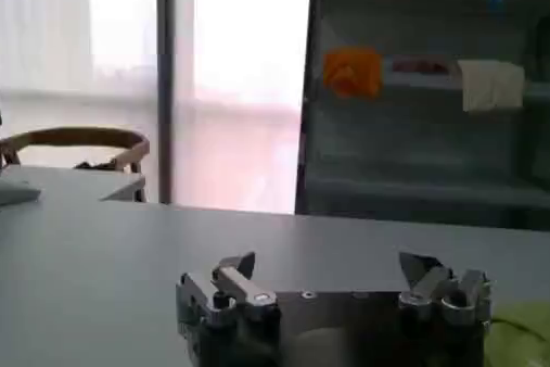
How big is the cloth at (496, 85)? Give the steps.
Physical size ~ 19.7 cm
Edge pixels: (463, 85), (524, 85)
Apparent size = 524 - 463 = 61 px
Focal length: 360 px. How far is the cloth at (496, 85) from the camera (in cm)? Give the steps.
Distance from the camera = focal length * physical size / apparent size = 360 * 19.7 / 61 = 116.3 cm
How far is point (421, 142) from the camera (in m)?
1.54
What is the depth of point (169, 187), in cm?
183.7
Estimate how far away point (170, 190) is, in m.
1.84
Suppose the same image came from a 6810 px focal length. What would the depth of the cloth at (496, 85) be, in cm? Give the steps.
Distance from the camera = focal length * physical size / apparent size = 6810 * 19.7 / 61 = 2199.3 cm
